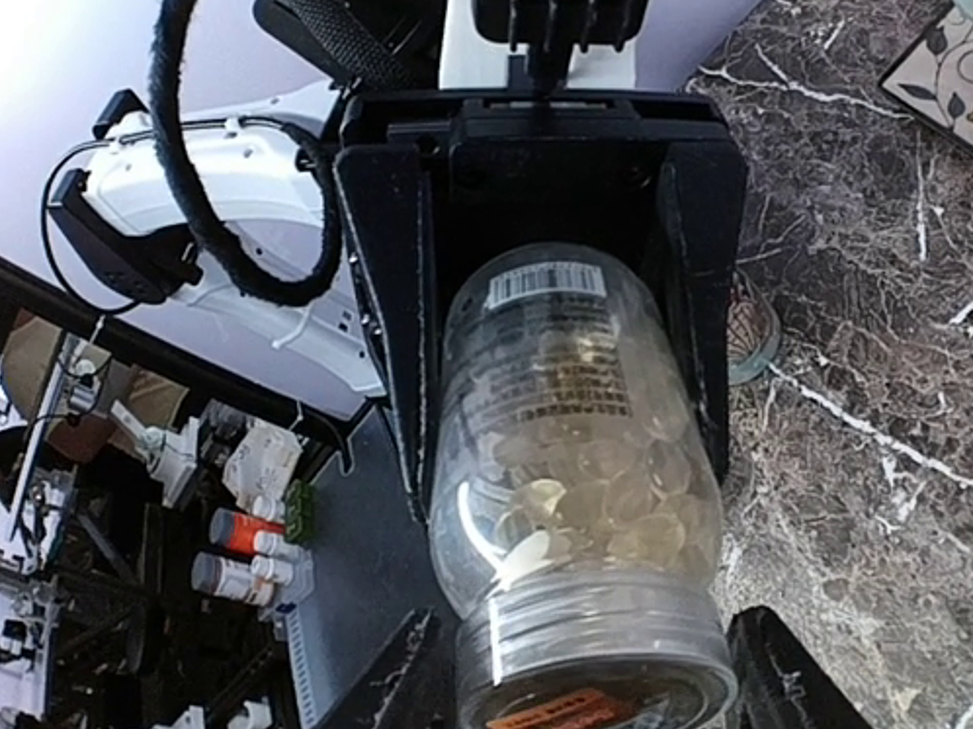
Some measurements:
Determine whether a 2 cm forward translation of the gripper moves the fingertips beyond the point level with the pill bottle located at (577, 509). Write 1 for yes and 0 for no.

1

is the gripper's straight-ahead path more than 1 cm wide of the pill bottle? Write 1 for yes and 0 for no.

1

